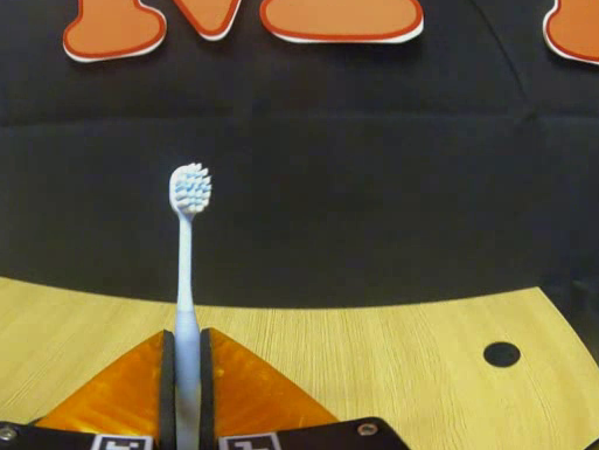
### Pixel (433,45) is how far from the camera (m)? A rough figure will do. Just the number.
0.30

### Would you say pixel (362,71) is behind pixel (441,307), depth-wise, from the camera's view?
no

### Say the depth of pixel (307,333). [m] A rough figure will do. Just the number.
0.44

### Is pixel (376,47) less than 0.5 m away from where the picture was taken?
yes

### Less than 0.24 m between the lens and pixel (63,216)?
no

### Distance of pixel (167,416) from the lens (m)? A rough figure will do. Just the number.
0.08

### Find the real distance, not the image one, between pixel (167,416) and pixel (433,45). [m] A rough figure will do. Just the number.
0.36

